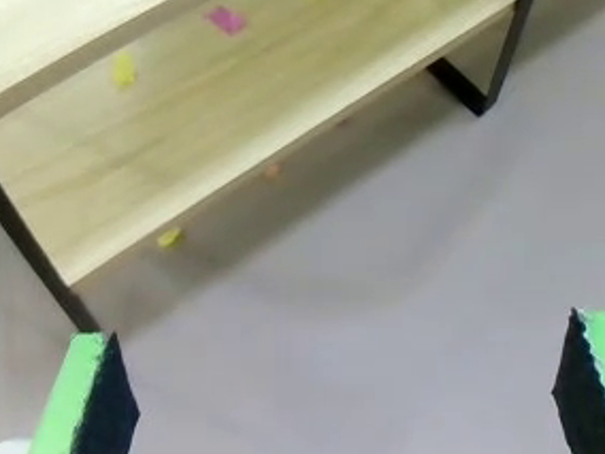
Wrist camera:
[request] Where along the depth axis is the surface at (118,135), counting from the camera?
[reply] ~50.2 cm
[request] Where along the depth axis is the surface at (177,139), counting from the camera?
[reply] ~50.1 cm
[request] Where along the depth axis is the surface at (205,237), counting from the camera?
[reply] ~65.1 cm
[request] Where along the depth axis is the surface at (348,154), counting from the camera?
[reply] ~68.6 cm
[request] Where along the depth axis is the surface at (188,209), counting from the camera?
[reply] ~48.0 cm
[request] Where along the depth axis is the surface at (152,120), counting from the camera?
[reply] ~50.8 cm
